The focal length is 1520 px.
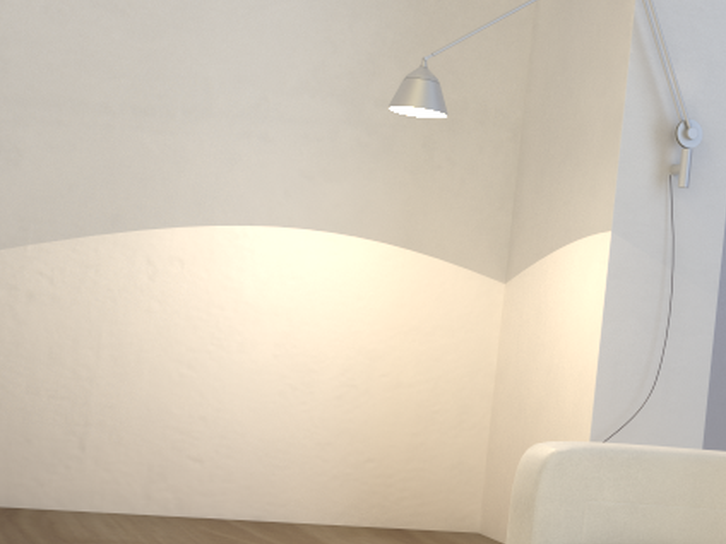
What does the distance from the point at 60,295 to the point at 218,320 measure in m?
0.45

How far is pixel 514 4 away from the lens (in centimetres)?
474

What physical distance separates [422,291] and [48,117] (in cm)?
120

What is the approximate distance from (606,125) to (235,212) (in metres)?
1.11

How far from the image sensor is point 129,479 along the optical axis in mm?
4389

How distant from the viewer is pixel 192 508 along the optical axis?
175 inches

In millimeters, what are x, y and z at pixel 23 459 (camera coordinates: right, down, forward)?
(-931, 518, 4304)

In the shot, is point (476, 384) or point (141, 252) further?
point (476, 384)

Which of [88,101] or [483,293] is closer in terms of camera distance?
[88,101]

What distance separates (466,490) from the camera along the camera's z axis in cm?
469

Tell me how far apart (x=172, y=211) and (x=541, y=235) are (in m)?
1.08

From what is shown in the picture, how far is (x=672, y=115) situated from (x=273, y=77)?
1.19 metres

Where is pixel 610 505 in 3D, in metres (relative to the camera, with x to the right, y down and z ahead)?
(0.50, 0.47, 3.01)

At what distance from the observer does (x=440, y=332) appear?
467 centimetres

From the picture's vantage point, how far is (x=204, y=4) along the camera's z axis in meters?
4.46

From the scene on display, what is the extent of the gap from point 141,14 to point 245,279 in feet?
2.66

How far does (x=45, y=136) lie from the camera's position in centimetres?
433

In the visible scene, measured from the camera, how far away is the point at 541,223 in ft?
14.8

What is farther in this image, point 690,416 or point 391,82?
point 391,82

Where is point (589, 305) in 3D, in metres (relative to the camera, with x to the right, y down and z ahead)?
(0.62, 0.09, 4.13)

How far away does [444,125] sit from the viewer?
184 inches

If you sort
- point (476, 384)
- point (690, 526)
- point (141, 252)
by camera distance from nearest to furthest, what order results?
point (690, 526)
point (141, 252)
point (476, 384)

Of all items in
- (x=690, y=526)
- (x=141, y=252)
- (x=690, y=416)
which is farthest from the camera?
(x=141, y=252)
